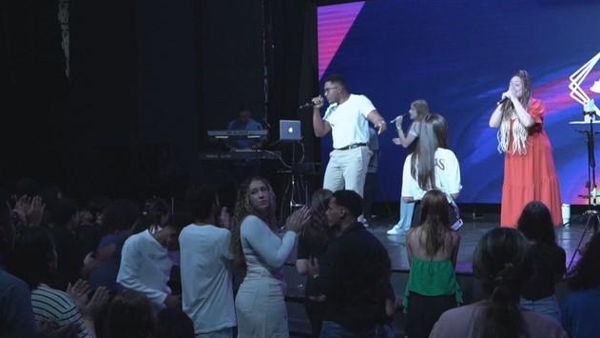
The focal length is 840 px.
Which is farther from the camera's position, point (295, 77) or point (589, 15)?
point (295, 77)

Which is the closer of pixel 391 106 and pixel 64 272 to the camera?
pixel 64 272

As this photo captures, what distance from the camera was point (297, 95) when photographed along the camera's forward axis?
1210cm

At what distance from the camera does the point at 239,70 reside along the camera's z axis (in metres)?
11.3

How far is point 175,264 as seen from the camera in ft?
16.2

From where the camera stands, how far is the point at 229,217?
5013 millimetres

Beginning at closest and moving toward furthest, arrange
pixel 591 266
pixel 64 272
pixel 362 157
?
pixel 591 266 < pixel 64 272 < pixel 362 157

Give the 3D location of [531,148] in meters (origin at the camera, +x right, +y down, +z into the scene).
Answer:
(2.10, -0.19, 7.52)

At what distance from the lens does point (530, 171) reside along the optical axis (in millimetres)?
7516

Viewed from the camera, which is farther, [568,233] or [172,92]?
[172,92]

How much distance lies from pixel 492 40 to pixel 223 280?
718cm

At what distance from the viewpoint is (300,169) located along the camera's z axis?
10.7 metres

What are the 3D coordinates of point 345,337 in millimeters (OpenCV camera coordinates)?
(228, 839, 4169)

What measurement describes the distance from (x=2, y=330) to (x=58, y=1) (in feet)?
30.2

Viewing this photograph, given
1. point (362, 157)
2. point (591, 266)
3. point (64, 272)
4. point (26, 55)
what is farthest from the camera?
point (26, 55)

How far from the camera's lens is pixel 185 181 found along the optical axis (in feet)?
25.8

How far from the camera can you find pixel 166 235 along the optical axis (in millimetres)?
4408

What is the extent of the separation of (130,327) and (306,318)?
4239 millimetres

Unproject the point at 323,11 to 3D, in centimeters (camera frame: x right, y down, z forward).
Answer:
(34, -221, 1186)

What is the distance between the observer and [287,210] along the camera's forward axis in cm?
1142

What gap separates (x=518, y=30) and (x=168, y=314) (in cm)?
793

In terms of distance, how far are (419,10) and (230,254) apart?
7.46 m

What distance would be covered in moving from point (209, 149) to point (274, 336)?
6825 mm
